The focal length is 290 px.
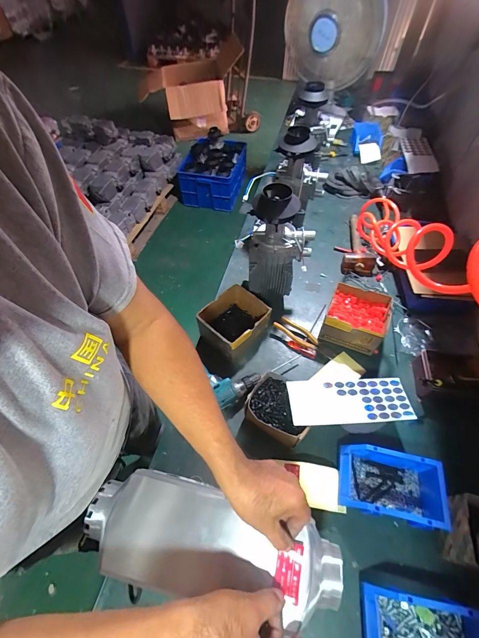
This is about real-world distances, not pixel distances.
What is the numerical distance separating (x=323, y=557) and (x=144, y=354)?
1.316 ft

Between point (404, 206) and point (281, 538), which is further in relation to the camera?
point (404, 206)

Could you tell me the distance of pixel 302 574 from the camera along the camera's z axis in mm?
386

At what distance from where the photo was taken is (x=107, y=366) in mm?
294

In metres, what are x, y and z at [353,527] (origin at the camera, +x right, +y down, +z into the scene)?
(0.225, 0.410, 0.575)

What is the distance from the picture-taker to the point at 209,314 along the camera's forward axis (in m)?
0.79

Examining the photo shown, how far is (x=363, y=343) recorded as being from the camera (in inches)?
29.77

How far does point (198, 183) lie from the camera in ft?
7.30

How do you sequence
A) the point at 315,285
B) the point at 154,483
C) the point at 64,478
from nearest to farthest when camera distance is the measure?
the point at 64,478
the point at 154,483
the point at 315,285

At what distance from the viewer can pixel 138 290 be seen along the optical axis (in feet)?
1.11

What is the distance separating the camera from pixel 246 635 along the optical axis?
30.6 cm

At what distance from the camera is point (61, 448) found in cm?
27.5

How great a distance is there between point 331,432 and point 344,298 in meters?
0.35

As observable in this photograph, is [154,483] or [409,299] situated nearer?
[154,483]

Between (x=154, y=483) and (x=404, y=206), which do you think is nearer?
(x=154, y=483)

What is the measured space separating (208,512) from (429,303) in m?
0.77

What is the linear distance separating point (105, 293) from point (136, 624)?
0.33 metres

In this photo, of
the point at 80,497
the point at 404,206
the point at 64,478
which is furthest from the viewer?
the point at 404,206

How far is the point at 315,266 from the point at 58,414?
0.91m

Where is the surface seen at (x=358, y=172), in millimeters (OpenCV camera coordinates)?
(495, -610, 1228)

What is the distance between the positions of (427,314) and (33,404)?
94.9 centimetres

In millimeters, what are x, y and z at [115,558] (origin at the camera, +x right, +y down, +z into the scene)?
(-171, 329, 396)

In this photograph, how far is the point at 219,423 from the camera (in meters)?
0.38
